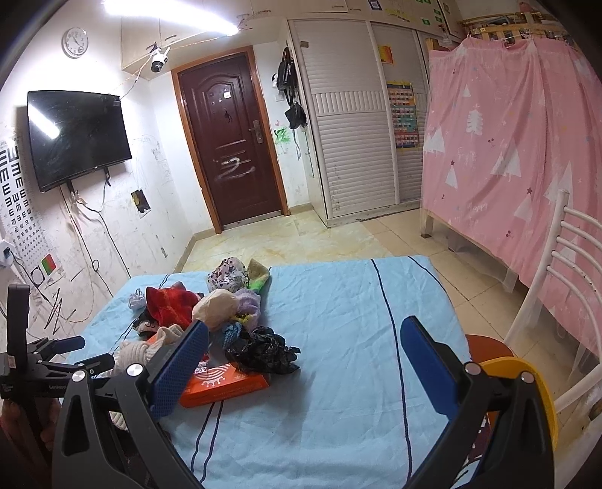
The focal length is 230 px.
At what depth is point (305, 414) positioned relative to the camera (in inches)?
6.18

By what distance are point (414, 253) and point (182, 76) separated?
2.826 m

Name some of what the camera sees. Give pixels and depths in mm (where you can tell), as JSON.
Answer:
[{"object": "blue sheet", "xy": [358, 320], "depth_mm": 237}, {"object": "white chair", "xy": [539, 279]}, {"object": "orange box", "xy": [226, 384], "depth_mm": 168}, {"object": "yellow bin", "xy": [547, 399]}, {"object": "black bag", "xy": [263, 352], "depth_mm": 169}]

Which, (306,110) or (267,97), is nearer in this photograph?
(306,110)

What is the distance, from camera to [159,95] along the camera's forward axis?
1.657 metres

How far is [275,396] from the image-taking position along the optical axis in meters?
0.176

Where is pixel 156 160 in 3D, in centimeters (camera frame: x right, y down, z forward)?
(-143.7, -95.2, 180.0)

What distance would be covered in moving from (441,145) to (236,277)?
157.8 cm

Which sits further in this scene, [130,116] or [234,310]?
[130,116]

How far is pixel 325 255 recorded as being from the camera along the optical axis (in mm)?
1777

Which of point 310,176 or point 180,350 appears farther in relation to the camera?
point 310,176

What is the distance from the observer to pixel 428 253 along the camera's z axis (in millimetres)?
1526

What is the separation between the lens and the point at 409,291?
253mm

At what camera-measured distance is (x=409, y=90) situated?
1.629 m

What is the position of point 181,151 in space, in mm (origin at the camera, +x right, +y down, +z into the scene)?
(-1295, -1129, 2059)

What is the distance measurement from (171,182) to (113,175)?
1.039m

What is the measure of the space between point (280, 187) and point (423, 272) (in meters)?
2.367

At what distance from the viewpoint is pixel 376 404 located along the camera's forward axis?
15.2 centimetres
